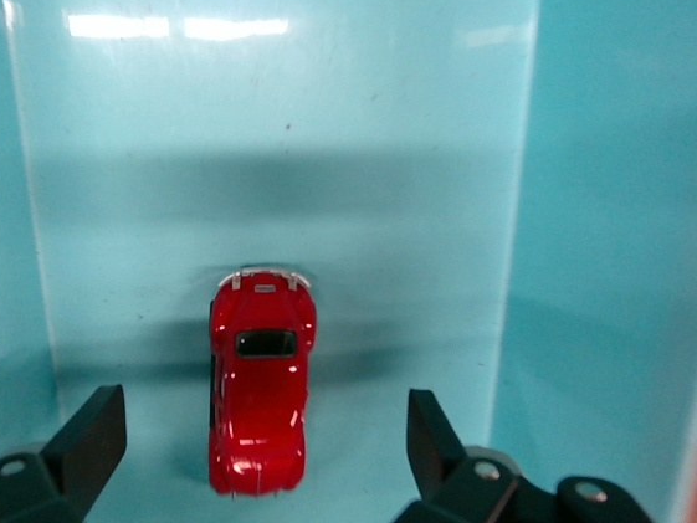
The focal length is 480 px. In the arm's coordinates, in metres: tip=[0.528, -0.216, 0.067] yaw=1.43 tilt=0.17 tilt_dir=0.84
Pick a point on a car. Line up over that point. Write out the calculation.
Car: pixel (262, 323)
Going straight down, the gripper lands at: (264, 365)
Gap right in the image ≈ 0.000 m
Gap up in the image ≈ 0.017 m
Image right, in the arm's axes = (cos(yaw), sin(yaw)) = (cos(1.43), sin(1.43)) = (0.140, 0.990)
Image up, in the arm's axes = (-sin(yaw), cos(yaw)) = (-0.990, 0.140)
Move = gap right × image right + gap up × image up = 0.000 × (0.140, 0.990) + 0.017 × (-0.990, 0.140) = (-0.017, 0.002) m
New position = tip + move = (0.528, -0.216) + (-0.017, 0.002) = (0.511, -0.214) m
Distance to move = √((-0.017)² + 0.002²) = 0.017 m
Already lined up (within 0.02 m)? 0.017 < 0.02, so yes
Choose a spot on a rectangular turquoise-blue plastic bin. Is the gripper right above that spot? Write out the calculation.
Rectangular turquoise-blue plastic bin: pixel (439, 119)
Going straight down, the gripper lands at: (264, 365)
Gap right in the image ≈ 0.083 m
Gap up in the image ≈ 0.095 m
Image right, in the arm's axes = (cos(yaw), sin(yaw)) = (cos(1.43), sin(1.43)) = (0.140, 0.990)
Image up, in the arm's axes = (-sin(yaw), cos(yaw)) = (-0.990, 0.140)
Move = gap right × image right + gap up × image up = 0.083 × (0.140, 0.990) + 0.095 × (-0.990, 0.140) = (-0.082, 0.095) m
New position = tip + move = (0.528, -0.216) + (-0.082, 0.095) = (0.446, -0.121) m
Distance to move = √((-0.082)² + 0.095²) = 0.125 m
Lined up (within 0.02 m)? 0.125 ≥ 0.02, so no
